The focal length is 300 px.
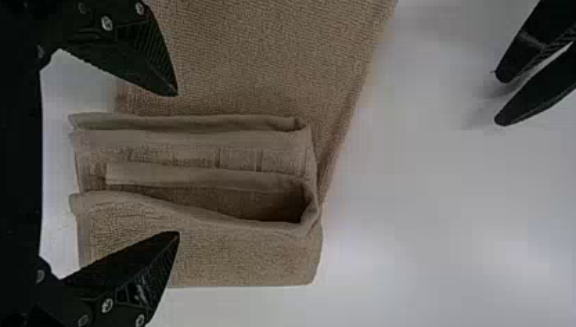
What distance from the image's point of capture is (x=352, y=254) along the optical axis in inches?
12.37

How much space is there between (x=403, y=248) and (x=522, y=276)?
205mm

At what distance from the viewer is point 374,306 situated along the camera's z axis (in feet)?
1.15

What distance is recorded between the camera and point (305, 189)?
0.23 metres

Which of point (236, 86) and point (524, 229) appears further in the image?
point (524, 229)

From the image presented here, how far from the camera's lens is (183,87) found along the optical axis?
209 millimetres

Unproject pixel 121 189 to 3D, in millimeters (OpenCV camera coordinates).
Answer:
(-113, 17, 204)

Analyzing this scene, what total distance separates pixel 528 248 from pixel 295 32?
1.301 ft

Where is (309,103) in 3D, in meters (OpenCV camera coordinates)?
(0.016, -0.046, 0.230)

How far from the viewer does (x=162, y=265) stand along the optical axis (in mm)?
155

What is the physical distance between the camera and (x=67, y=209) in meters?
0.23

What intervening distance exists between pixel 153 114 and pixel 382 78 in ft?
0.60

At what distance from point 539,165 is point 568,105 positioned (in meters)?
0.07

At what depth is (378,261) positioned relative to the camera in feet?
1.07

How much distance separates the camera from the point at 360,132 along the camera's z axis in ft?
0.87

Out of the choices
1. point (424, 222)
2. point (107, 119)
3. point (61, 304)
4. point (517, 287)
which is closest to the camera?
point (61, 304)

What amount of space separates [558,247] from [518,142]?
19.2 centimetres

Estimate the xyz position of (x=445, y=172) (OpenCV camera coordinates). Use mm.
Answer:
(160, 9, 301)

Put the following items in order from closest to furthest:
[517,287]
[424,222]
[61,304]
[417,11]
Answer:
[61,304] < [417,11] < [424,222] < [517,287]

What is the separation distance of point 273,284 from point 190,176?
4.45 inches

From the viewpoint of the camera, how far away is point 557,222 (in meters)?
0.37

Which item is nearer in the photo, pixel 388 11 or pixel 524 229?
pixel 388 11
